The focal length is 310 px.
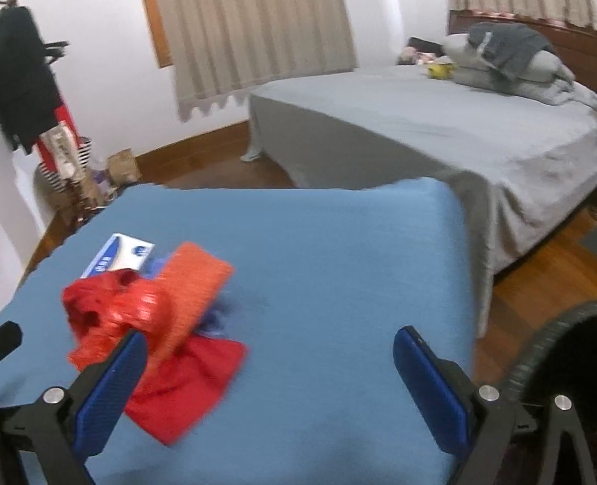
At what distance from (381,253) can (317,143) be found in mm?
998

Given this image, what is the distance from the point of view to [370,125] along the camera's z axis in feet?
2.865

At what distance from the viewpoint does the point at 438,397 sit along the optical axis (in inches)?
2.84

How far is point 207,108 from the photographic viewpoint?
2.188 m

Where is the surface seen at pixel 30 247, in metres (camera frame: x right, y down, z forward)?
(-1.369, 0.026, 1.127)

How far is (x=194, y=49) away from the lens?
183.9 centimetres

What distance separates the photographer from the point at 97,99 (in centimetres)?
174.9

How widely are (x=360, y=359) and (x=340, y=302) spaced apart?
0.198ft

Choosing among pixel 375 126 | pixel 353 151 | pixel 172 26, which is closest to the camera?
pixel 375 126

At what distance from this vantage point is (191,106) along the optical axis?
2.129 metres

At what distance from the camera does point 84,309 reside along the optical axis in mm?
207

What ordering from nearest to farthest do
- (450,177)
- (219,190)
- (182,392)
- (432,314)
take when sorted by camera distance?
(182,392) < (432,314) < (219,190) < (450,177)

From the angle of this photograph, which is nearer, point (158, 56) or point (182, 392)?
point (182, 392)

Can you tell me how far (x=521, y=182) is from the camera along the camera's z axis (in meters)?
0.599

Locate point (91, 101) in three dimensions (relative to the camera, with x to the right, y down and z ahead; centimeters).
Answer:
(-153.2, -107.2, 173.3)

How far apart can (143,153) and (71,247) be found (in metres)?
2.053

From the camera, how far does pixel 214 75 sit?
6.622 ft

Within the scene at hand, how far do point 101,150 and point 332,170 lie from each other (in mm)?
1902

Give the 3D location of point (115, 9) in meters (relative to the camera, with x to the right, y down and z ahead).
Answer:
(-1.277, -1.713, 1.433)

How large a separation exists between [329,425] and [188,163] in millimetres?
2329

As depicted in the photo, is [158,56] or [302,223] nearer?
[302,223]

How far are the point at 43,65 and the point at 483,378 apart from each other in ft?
6.302
